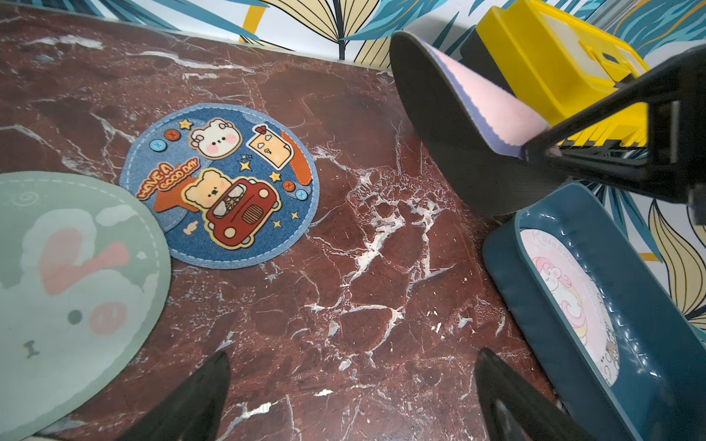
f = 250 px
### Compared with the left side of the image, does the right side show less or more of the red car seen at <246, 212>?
less

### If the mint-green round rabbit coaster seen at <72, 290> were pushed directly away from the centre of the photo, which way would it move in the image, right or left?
left

